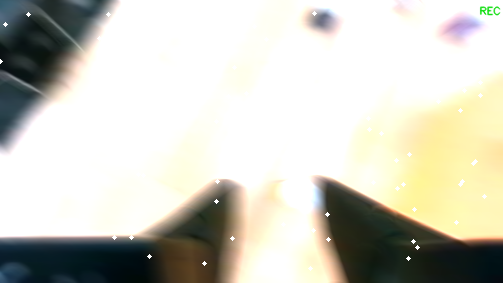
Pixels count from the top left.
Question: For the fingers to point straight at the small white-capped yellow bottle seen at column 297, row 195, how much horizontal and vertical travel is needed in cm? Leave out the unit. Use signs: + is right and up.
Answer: (1.5, -2.5)

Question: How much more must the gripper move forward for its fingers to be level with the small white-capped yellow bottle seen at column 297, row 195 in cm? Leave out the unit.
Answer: 3.2

